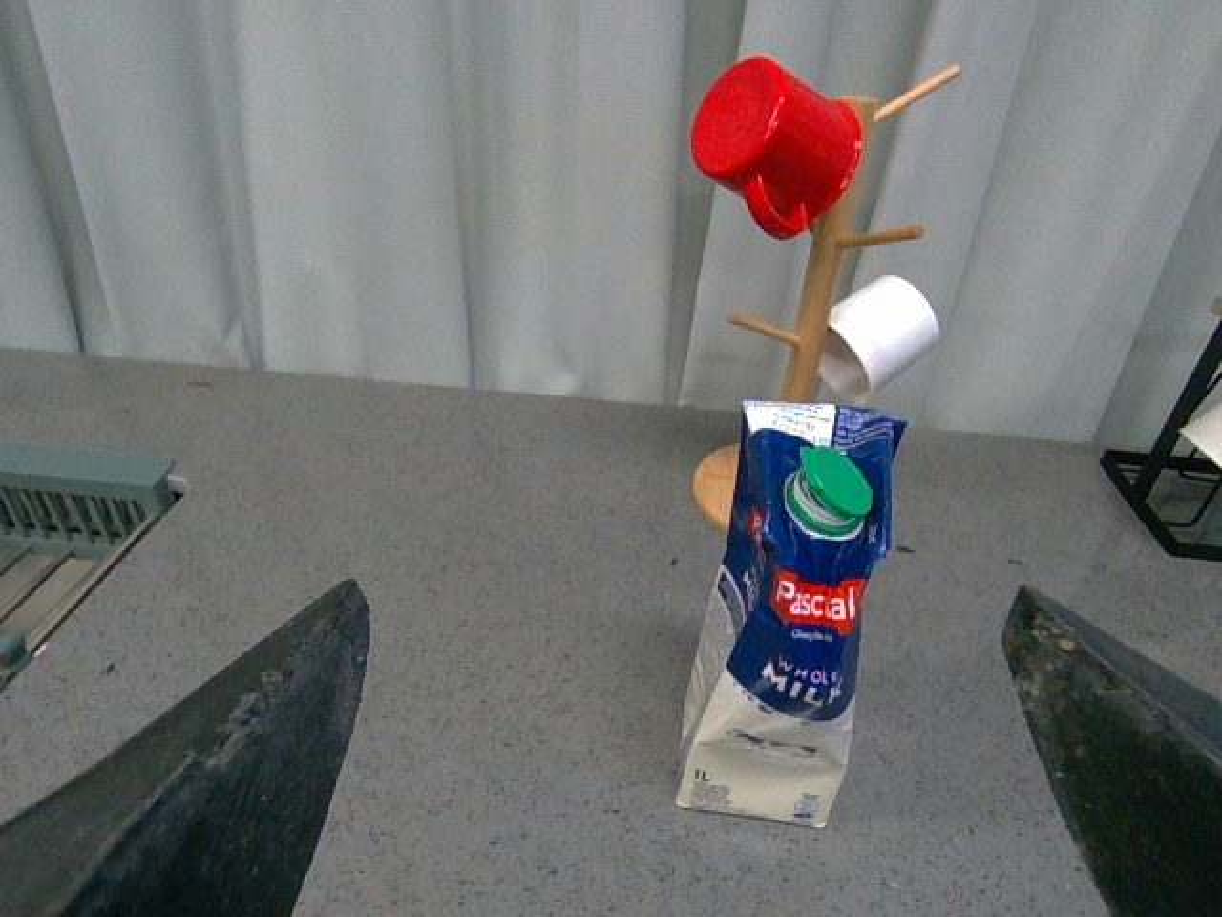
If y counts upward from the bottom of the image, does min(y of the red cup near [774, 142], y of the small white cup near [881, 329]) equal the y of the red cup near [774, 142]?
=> no
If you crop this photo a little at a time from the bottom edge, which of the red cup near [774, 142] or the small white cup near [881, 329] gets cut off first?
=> the small white cup
